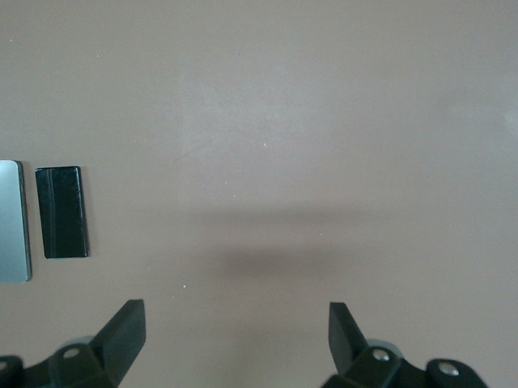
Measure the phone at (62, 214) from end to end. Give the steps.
Physical size ≈ 15.6 cm
Opposite edges: (57, 167), (67, 257)
Size in pixels = √((67 − 57)² + (257 − 167)²) = 91 px
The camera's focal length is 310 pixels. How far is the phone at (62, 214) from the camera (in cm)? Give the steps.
Depth = focal length × physical size ÷ size in pixels = 310 × 15.6 ÷ 91 = 53.1 cm
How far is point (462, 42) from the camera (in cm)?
50.5
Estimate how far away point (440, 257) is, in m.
0.547
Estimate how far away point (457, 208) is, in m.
0.537
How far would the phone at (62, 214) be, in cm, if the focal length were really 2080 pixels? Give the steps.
Depth = focal length × physical size ÷ size in pixels = 2080 × 15.6 ÷ 91 = 356.6 cm
